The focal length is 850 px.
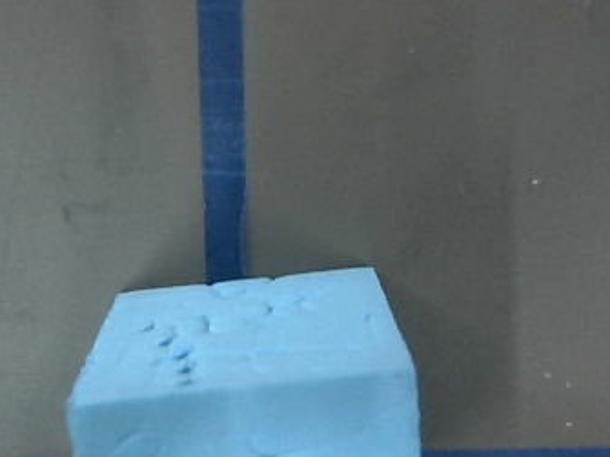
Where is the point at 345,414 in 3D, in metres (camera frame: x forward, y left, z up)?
(0.143, -0.007, -0.031)

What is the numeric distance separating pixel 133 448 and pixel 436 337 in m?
0.09

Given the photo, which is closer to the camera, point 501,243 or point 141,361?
point 141,361

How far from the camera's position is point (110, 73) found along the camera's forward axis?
18.1 cm

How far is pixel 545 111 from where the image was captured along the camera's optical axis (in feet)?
0.62

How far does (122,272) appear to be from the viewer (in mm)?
193

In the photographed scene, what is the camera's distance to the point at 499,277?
0.656 ft

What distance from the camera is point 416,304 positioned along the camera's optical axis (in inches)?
7.89

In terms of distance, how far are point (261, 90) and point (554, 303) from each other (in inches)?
3.33

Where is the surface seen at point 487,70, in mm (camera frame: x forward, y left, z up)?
(187, -40, 35)

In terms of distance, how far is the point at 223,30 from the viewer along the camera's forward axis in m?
0.18

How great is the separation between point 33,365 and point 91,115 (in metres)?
0.06

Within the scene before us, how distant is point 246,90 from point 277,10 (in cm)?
1.8

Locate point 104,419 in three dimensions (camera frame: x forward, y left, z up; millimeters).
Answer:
(141, 34, -32)

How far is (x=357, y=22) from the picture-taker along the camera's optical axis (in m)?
0.18

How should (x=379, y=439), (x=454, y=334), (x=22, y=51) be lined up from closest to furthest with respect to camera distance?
(x=379, y=439) < (x=22, y=51) < (x=454, y=334)

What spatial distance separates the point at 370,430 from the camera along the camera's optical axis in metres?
0.14

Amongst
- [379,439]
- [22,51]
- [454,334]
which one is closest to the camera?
[379,439]

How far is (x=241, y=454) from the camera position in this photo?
144 millimetres

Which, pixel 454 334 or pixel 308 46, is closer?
pixel 308 46

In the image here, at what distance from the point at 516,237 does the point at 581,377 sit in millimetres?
39

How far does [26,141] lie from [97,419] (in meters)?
0.07

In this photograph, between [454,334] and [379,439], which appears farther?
[454,334]
